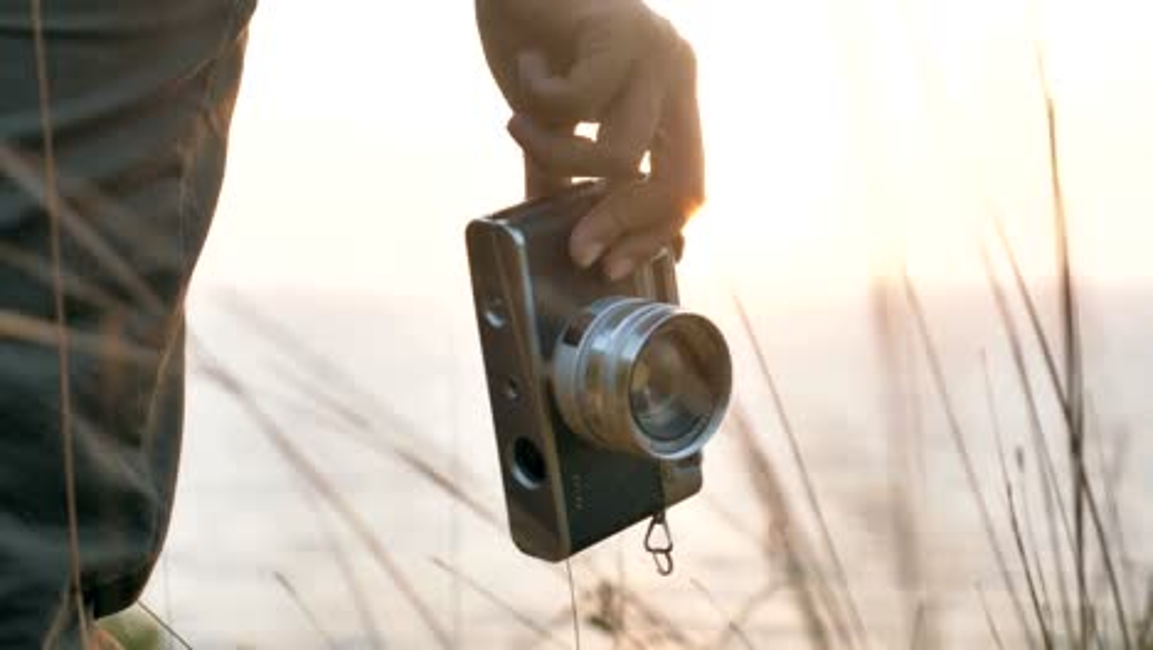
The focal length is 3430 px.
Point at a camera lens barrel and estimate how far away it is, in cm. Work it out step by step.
Position in the image: (641, 377)
Endpoints: (555, 353), (728, 402)
Apparent span = √((728 - 555)² + (402 - 353)²) = 180 px
Real span ≈ 6.6 cm
Depth = focal length · real span / apparent span = 3430 · 6.6 / 180 = 125.8 cm
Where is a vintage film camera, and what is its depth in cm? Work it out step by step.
Position in the image: (590, 380)
Endpoints: (540, 203), (624, 528)
Apparent span = √((624 - 540)² + (528 - 203)²) = 336 px
Real span ≈ 12.4 cm
Depth = focal length · real span / apparent span = 3430 · 12.4 / 336 = 126.6 cm
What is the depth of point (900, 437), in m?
1.308
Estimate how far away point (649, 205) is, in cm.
121.8
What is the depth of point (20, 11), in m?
1.022
